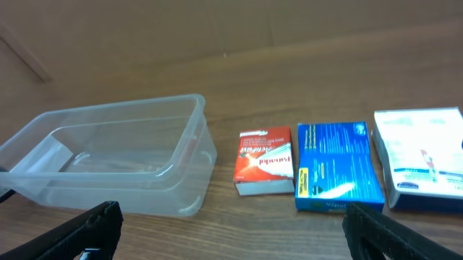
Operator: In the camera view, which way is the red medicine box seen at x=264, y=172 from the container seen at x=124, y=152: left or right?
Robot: right
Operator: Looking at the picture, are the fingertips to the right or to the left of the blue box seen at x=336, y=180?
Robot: left
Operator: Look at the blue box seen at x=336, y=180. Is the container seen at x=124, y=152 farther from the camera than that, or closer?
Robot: farther
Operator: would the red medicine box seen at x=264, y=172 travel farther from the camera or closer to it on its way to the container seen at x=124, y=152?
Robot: farther
